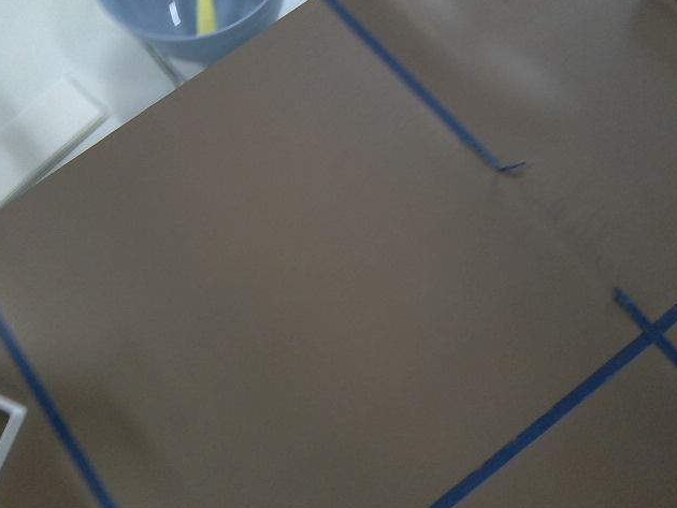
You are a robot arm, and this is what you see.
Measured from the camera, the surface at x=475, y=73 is 0.423 meters away.
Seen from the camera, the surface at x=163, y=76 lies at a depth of 0.501 meters.
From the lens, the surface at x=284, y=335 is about 0.379 meters away.
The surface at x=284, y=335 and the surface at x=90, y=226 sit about 0.184 meters from each other.
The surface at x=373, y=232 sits 0.395 meters from the camera.
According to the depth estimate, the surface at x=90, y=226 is 0.408 meters from the camera.
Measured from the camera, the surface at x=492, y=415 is 0.359 meters away.
